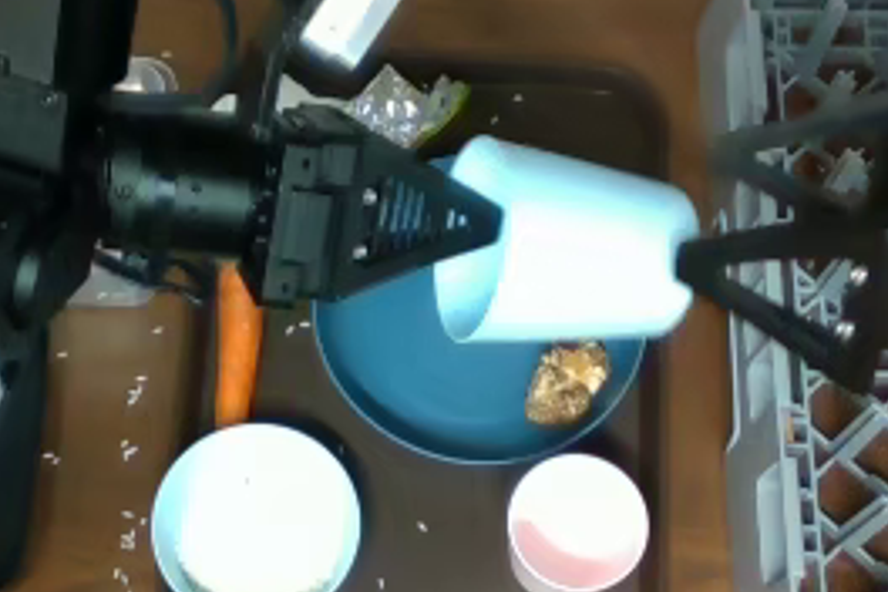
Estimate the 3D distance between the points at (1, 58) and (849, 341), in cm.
30.2
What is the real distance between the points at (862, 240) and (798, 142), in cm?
10.7
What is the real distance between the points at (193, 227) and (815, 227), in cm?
21.6
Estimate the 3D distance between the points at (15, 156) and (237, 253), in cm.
9.2
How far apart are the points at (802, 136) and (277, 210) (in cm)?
22.0
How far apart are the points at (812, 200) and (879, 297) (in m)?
0.102
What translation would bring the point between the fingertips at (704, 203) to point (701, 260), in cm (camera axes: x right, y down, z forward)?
-1.0, 2.5, -3.6
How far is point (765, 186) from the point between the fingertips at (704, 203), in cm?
4.6
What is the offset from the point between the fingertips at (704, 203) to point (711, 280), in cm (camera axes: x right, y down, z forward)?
-0.6, 3.2, -3.4
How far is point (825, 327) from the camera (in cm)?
54.6
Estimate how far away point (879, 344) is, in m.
0.522
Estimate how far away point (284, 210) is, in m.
0.528
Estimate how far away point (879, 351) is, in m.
0.523
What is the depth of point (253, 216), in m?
0.551
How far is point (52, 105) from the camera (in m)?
0.499
